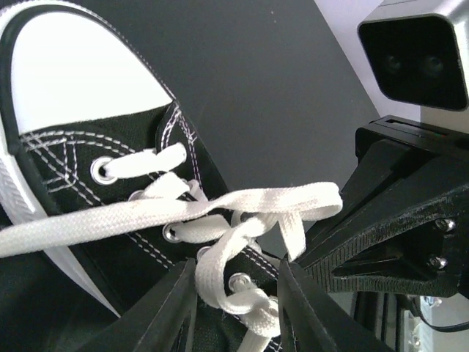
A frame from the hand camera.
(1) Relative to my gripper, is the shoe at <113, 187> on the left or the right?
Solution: The shoe at <113, 187>? left.
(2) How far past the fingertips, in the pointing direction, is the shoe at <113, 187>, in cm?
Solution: Roughly 1.5 centimeters.
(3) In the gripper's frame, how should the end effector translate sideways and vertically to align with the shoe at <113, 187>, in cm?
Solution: Shift 4.3 centimeters to the left and 2.6 centimeters up.
